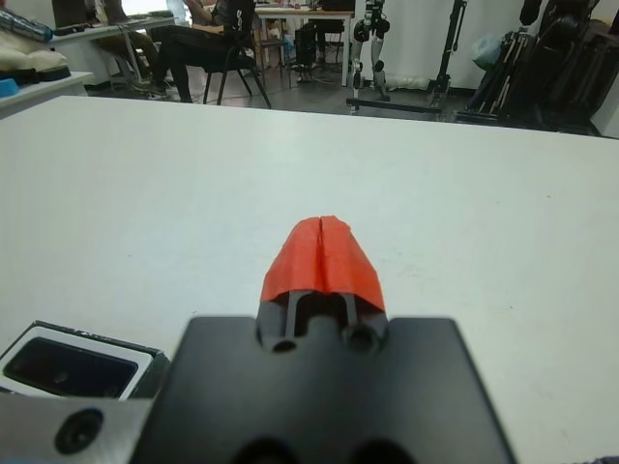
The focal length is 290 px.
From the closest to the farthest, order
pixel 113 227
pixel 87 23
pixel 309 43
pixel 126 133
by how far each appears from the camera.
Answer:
pixel 113 227
pixel 126 133
pixel 87 23
pixel 309 43

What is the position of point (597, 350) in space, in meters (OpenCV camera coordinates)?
(0.196, 0.071, 0.198)

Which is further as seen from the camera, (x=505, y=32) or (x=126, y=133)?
(x=505, y=32)

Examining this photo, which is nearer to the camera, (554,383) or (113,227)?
(554,383)

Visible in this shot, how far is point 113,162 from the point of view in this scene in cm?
42.7

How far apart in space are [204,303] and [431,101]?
3.116 m

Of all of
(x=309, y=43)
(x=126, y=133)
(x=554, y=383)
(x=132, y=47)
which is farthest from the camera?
(x=309, y=43)

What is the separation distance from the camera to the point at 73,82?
896 millimetres

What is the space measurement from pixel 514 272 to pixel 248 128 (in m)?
0.468

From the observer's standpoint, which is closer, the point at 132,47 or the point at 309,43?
the point at 132,47

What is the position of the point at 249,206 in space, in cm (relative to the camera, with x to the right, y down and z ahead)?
(-8.2, -5.1, 33.8)

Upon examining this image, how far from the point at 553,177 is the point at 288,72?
4080 millimetres

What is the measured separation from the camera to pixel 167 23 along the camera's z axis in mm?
2758

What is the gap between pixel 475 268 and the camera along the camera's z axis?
259 millimetres

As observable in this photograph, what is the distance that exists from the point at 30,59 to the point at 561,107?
285.7 centimetres

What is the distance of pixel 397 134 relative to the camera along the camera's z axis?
48.9 cm

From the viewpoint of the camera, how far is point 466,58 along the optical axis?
8.714ft

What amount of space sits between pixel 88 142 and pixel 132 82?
10.693 feet

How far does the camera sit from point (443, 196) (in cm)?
34.8

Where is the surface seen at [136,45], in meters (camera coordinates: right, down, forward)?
(-1.836, -2.063, 2.867)

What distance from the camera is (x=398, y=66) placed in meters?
2.868

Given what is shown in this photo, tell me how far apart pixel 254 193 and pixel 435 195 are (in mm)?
221

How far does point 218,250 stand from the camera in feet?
0.924
